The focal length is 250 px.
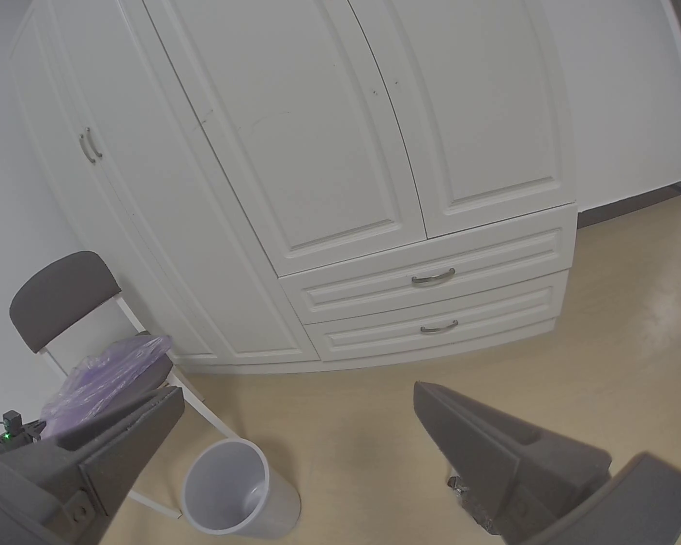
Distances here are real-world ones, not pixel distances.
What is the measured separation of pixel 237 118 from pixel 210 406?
1.050m

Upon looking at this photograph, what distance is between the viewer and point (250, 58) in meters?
0.383

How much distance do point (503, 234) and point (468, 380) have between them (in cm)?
44.2

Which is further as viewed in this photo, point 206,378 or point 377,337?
point 206,378

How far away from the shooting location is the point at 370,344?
2.588ft

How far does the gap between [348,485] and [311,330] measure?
460 millimetres

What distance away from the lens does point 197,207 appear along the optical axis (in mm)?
575

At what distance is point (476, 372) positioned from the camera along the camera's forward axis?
0.720m

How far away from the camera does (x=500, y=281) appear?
61.8 centimetres

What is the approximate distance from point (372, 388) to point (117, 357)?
799 millimetres

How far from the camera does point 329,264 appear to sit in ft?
2.096

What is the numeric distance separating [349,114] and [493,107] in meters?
0.293

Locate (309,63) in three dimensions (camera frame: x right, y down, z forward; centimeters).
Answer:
(-4.5, -40.3, 39.3)

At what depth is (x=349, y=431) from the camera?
27.06 inches

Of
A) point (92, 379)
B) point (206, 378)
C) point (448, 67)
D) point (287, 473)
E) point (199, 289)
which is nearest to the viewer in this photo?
point (448, 67)

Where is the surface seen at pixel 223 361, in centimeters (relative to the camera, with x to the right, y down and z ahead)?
(-48.1, 38.2, 95.0)

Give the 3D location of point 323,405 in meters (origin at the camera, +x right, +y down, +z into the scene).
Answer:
(-0.045, 0.447, 0.791)

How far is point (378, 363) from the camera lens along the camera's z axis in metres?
0.849

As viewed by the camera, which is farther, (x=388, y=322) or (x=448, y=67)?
(x=388, y=322)

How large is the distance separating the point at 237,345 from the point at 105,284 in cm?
52.9

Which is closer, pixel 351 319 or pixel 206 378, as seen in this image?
pixel 351 319

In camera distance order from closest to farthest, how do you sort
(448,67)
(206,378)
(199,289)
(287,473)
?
(448,67) < (287,473) < (199,289) < (206,378)

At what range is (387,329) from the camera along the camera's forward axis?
2.441ft
